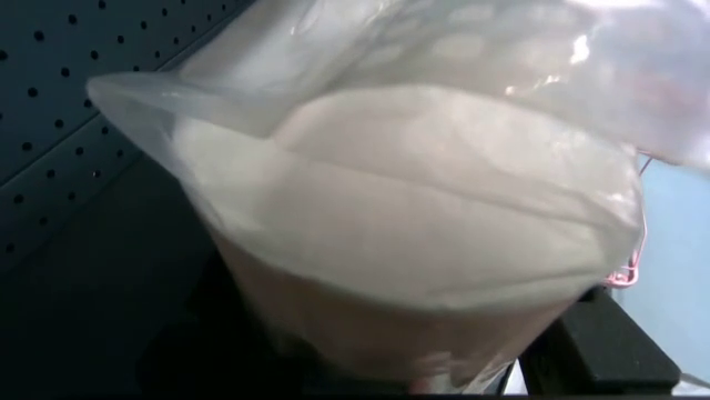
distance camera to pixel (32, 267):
25 centimeters.
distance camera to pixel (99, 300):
24 centimeters.
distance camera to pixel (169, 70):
33 centimeters.
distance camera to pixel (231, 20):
38 centimeters.
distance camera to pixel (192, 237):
28 centimeters.
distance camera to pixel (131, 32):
29 centimeters.
